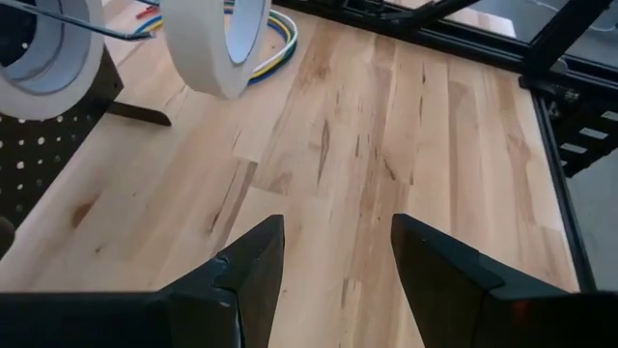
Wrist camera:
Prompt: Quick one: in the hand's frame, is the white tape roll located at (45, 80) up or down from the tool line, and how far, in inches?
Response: up by 1.8

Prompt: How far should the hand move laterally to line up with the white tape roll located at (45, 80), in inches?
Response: left by 7.5

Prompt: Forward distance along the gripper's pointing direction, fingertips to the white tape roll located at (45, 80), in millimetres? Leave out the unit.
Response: 122

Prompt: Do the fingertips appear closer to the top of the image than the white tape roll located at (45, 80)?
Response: no

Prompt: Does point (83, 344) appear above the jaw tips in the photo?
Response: no

